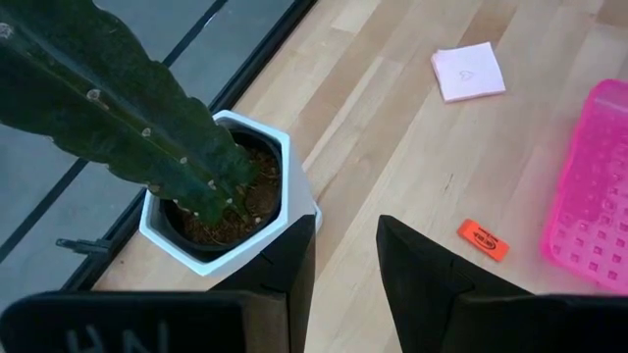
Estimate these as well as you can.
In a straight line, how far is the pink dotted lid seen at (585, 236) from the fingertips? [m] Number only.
0.334

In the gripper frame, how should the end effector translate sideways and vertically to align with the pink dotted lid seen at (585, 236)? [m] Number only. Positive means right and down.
[0.259, 0.107]

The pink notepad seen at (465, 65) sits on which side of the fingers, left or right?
right

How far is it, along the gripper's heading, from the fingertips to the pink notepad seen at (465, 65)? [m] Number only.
0.351

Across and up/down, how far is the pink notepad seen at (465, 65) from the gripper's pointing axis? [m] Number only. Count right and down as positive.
[0.186, -0.055]

